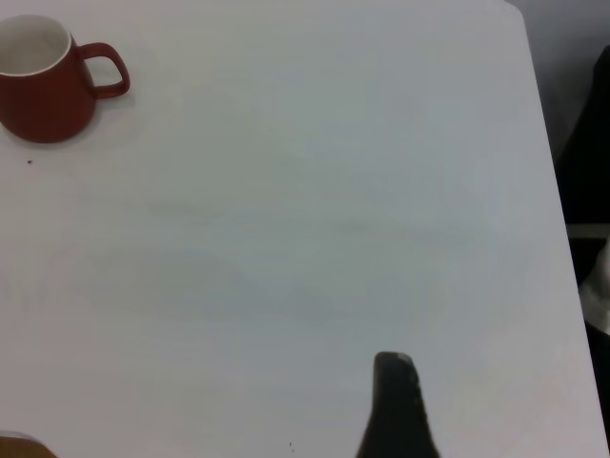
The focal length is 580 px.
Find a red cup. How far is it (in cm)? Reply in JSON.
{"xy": [50, 94], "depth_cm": 50.4}
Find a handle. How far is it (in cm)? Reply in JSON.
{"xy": [93, 50], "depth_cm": 53.4}
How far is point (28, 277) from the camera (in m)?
0.49
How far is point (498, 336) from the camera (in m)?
0.49
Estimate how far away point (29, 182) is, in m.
0.54
